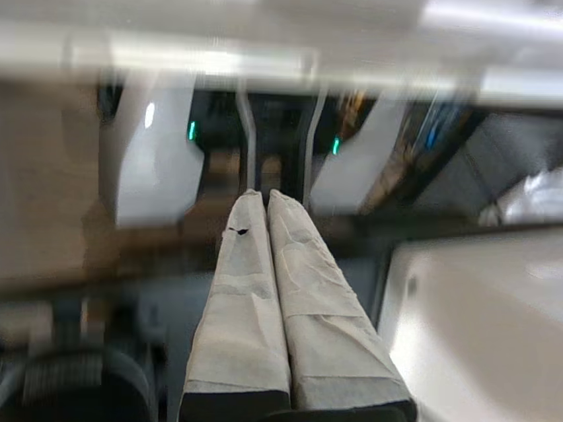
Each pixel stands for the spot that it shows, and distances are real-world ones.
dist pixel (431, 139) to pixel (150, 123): 0.823m
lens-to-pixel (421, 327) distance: 0.338m
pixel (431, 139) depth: 1.203m
